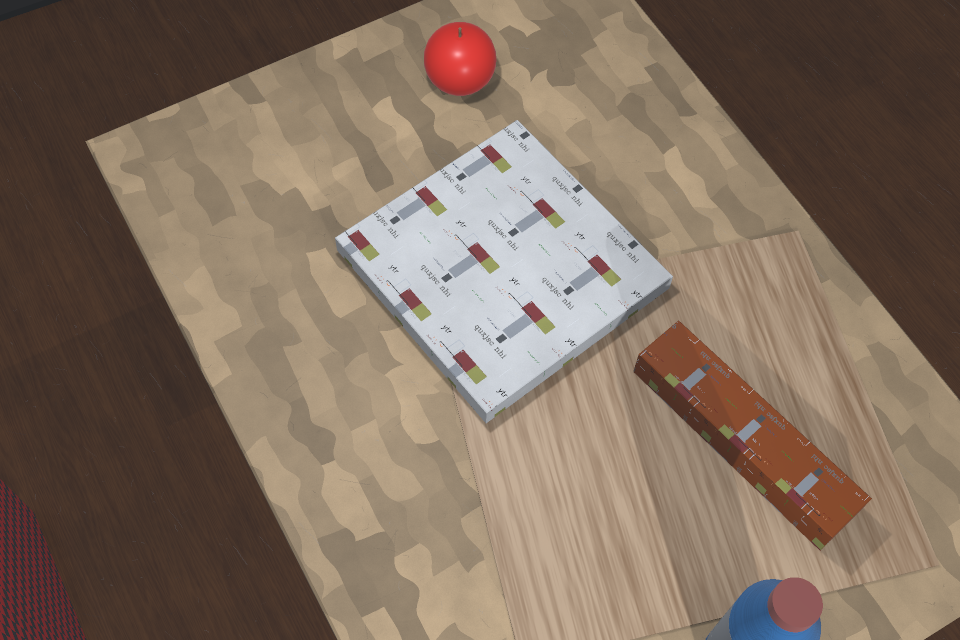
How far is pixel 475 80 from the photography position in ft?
3.45

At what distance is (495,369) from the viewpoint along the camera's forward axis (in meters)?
0.94

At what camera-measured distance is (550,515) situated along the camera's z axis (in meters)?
0.90

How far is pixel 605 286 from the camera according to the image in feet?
3.19

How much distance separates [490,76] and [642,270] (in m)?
0.23

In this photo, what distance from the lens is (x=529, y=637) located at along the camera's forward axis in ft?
2.83

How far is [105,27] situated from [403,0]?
49.9 cm

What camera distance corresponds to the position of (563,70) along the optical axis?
43.44 inches

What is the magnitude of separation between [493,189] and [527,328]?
135 mm

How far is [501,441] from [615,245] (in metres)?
0.19

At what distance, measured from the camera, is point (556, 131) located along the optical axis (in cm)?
107.1

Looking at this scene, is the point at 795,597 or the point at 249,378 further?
the point at 249,378

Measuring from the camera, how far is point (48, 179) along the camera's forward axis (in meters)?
1.85

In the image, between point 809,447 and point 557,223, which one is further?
point 557,223

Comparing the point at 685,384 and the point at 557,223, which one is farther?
the point at 557,223

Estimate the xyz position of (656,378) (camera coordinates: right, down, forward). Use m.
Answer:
(0.138, 0.046, 0.932)

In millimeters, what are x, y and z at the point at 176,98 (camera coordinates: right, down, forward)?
(-489, -357, 1921)
